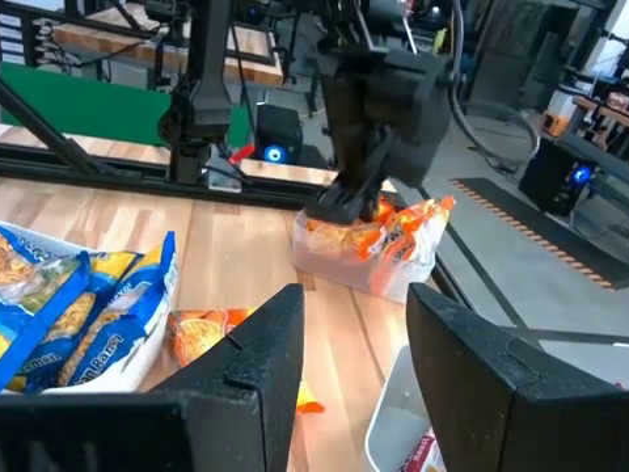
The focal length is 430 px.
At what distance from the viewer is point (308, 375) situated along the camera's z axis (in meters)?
0.426

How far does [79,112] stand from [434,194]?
239.8cm

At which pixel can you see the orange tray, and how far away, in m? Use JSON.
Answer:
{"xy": [354, 268], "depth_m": 0.550}

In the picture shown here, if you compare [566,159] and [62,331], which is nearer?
[62,331]

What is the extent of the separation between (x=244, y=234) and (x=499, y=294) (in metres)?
1.917

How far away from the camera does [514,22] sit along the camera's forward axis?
4962 mm

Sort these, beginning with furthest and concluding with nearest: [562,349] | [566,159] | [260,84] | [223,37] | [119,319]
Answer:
[566,159]
[562,349]
[260,84]
[223,37]
[119,319]

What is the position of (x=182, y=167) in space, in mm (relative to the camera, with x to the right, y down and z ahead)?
(-197, -103, 648)

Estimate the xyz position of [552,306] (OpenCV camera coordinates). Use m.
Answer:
(1.241, 0.365, 2.203)

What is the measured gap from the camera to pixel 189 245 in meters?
0.566

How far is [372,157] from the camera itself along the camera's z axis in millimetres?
449

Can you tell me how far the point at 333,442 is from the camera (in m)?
0.370

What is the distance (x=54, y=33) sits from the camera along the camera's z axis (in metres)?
1.516

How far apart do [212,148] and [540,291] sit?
2.154 metres

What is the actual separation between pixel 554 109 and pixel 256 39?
460.1 centimetres

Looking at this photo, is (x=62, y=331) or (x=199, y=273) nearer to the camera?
(x=62, y=331)

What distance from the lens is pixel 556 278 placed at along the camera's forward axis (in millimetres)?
2479

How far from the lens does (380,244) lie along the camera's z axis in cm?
53.6
